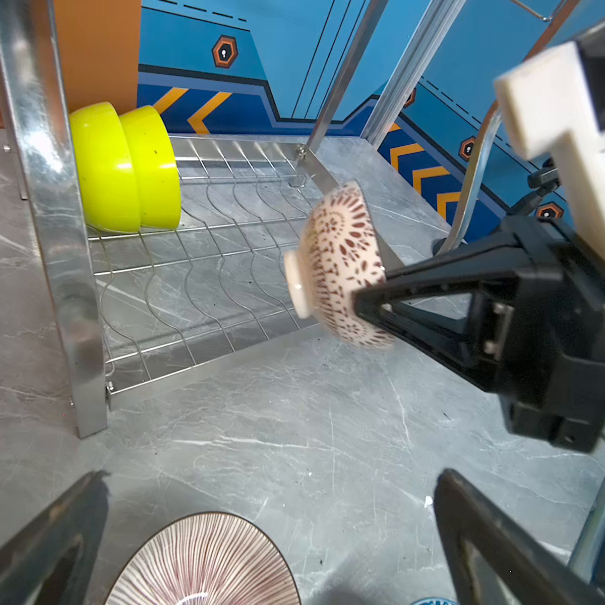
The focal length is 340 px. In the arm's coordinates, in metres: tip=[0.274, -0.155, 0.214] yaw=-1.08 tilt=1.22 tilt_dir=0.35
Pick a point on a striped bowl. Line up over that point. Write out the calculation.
Striped bowl: at (202, 565)
Where the gripper would land: (181, 560)
Offset right in the image ≈ 0.015 m
Offset up in the image ≈ -0.002 m
Image right, in the arm's axes = (cos(yaw), sin(yaw)) = (cos(-1.08), sin(-1.08)) = (0.471, -0.882)
Image up, in the arm's axes = (-sin(yaw), cos(yaw)) = (0.882, 0.471)
Move = offset right · image right + offset up · image up = 0.015 · (0.471, -0.882) + (-0.002) · (0.882, 0.471) = (0.005, -0.014) m
New position = tip + move = (0.274, -0.155) + (0.005, -0.014) = (0.279, -0.169) m
Length of the move = √(0.005² + (-0.014)²) = 0.015 m
Lined up before the move (within 0.02 m)? 0.015 < 0.02, so yes
